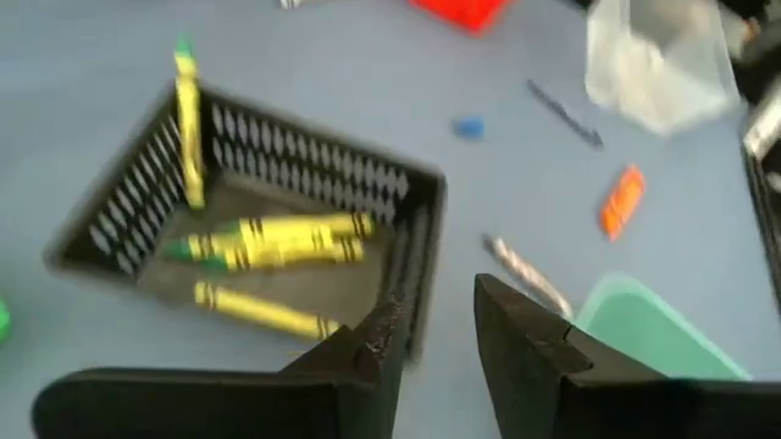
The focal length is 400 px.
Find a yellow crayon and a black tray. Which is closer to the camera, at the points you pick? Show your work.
Yellow crayon: at (237, 304), depth ≈ 20.1 cm
Black tray: at (286, 168), depth ≈ 23.6 cm
Compare the depths: 20.1 < 23.6
Closer to the camera: yellow crayon
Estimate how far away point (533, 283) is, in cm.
27.8
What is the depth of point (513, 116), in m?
0.357
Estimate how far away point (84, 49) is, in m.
0.255
